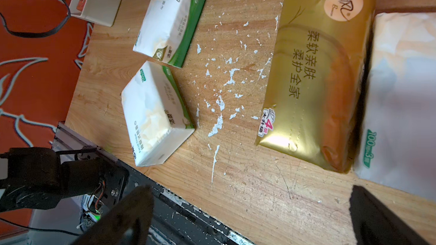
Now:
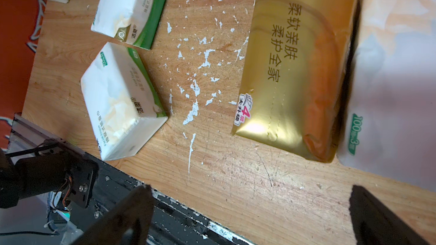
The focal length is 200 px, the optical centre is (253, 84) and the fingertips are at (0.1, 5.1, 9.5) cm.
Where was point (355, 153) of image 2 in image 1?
[370, 166]
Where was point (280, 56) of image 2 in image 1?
[300, 76]
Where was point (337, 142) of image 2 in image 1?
[353, 156]
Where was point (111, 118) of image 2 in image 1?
[146, 127]
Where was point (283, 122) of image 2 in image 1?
[302, 134]
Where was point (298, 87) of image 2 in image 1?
[316, 103]
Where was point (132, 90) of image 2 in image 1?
[165, 103]
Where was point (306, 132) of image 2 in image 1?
[324, 144]
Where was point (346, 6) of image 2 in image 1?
[359, 33]
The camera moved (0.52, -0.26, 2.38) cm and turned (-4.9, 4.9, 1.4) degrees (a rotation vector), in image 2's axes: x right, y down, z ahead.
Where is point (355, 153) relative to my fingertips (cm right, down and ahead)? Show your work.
In image 1: (370, 166)
Lens distortion: small, but non-square pixels can throw off triangulation
Depth by eye ~ 14.4 cm
Right of the camera ~ 7.4 cm
Down from the camera ~ 4.6 cm
From the fingertips = (right, down, depth) - fingertips = (7.4, 4.6, 14.4) - (0.1, 5.1, 9.5) = (7.3, -0.5, 4.9) cm
Would the fingertips close on that exact spot? no
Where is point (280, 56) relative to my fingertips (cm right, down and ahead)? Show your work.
In image 1: (300, 76)
Lens distortion: small
Without the rotation = (300, 76) rotated by (4.9, -4.9, -1.4) degrees = (282, 58)
Parallax in x = 282 - 280 = 2 px, too small to triangulate
Depth by eye ~ 15.4 cm
Right of the camera = (x - centre x) * depth / focal length = (280 - 253) * 15.4 / 200 = 2.1 cm
Down from the camera = (y - centre y) * depth / focal length = (56 - 84) * 15.4 / 200 = -2.2 cm
From the fingertips = (right, down, depth) - fingertips = (2.1, -2.2, 15.4) - (0.1, 5.1, 9.5) = (2.0, -7.3, 5.9) cm
Would the fingertips close on that exact spot? no
